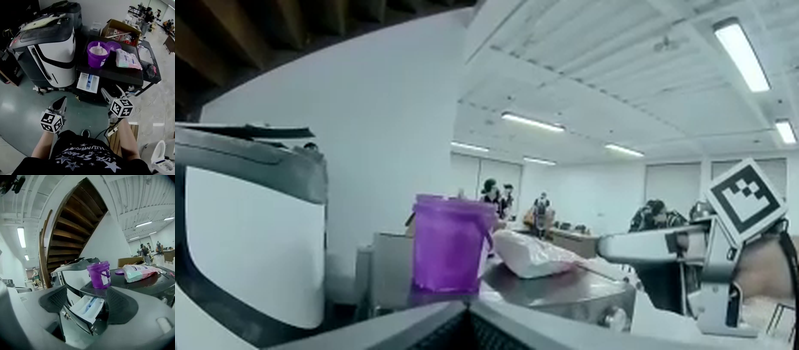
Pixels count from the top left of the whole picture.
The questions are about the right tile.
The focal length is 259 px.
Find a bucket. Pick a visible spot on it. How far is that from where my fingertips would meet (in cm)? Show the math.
Where the fingertips would meet: at (480, 293), depth ≈ 11.0 cm
Bucket: at (447, 242), depth ≈ 44.0 cm
Forward = object depth - fingertip depth = 44.0 - 11.0 = 33.0 cm
Right of the fingertips ≈ -3.4 cm
Down from the fingertips ≈ 6.5 cm
Total distance = sqrt(forward^2 + right^2 + down^2) = sqrt(33.0^2 + (-3.4)^2 + 6.5^2) = 33.8 cm
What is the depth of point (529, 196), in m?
5.30
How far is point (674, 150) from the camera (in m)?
4.28
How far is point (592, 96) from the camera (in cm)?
329.2
